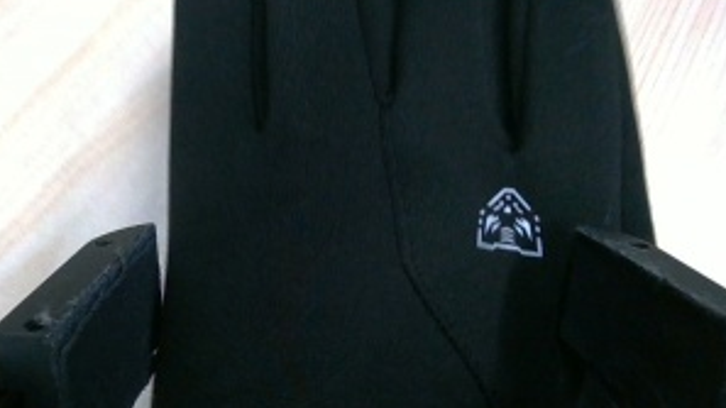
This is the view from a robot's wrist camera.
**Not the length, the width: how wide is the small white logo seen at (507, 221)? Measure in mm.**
About 11 mm, judging by the image.

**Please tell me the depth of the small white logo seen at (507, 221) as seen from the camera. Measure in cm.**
Close to 9.7 cm.

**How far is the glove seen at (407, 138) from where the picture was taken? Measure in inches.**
4.0 in.

